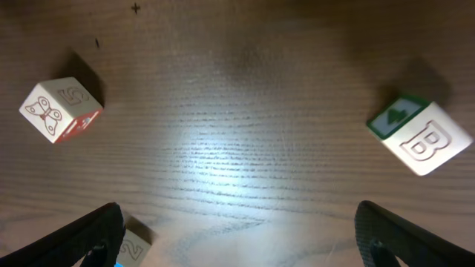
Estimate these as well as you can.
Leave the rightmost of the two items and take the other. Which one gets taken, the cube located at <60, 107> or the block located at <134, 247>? the cube
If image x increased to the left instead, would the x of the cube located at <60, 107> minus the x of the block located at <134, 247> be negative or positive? positive
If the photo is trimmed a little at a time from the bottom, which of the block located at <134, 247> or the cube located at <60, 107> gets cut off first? the block
